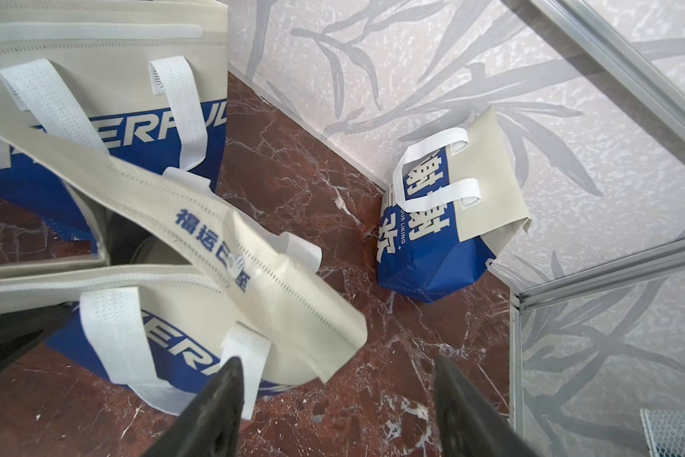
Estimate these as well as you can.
<question>sideways offset the white strap at (x=34, y=83) vs gripper
In centimetres, please. Use a full sentence.</question>
<answer>The lateral move that lines the hand up with the white strap at (x=34, y=83) is 20.1 centimeters to the left.</answer>
<question>In 3D, how far are the fingertips from the takeout bag at (x=453, y=211) in centimetres? Use a full sentence.</question>
<answer>The takeout bag at (x=453, y=211) sits 32.9 centimeters from the gripper's fingertips.</answer>
<question>In the tool frame, what's the up-or-down component of the offset to the white strap at (x=34, y=83) from the tool axis in centimetres? Use a full sentence.</question>
<answer>In the gripper's own frame, the white strap at (x=34, y=83)'s up/down displacement from the approach line is 7.3 centimeters up.</answer>
<question>Along the approach vector, what's the offset from the TCP to the white strap at (x=34, y=83) in centimetres? Use a full sentence.</question>
<answer>Ignoring sideways offset, the white strap at (x=34, y=83) is ahead of the fingertips along the approach axis by 13.6 centimeters.</answer>
